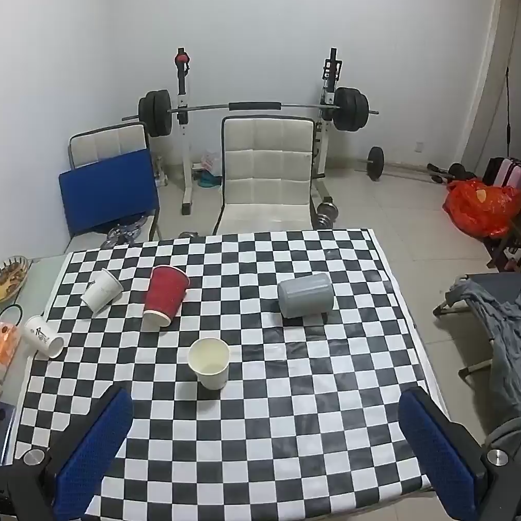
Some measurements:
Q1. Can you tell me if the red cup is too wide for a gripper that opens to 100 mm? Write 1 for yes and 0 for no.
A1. 0

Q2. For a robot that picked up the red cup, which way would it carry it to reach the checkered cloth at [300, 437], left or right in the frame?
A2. right

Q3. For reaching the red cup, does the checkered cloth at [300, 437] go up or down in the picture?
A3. up

